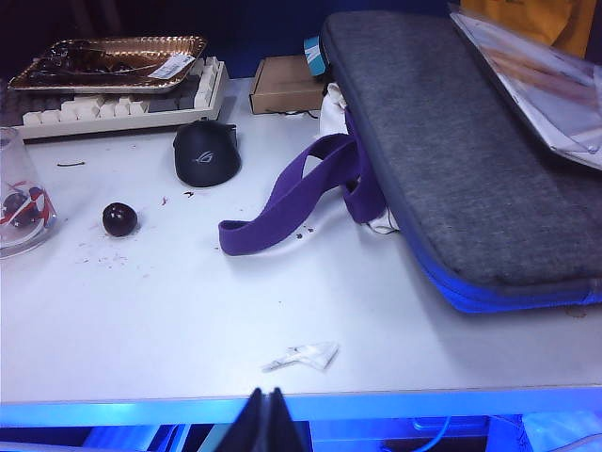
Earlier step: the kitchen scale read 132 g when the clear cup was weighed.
> Could you tell me how far apart the spot at pixel <409, 214> and the spot at pixel <445, 317> really are?
about 7.1 centimetres
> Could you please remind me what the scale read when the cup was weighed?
The scale read 132 g.
> Give an estimate of the distance between the purple strap @ <301, 198> and the spot at pixel <189, 287>.
about 10.8 centimetres
> How far into the scene is the purple strap @ <301, 198>, counting from the camera?
about 33.4 centimetres
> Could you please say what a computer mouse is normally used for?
It is normally used to move a pointer and click on things on a computer screen.
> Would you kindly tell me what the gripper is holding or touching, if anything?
The gripper does not appear to be holding or touching anything.
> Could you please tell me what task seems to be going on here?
It looks like small items are being picked up from a cluttered desk, possibly to be placed in the clear cup.
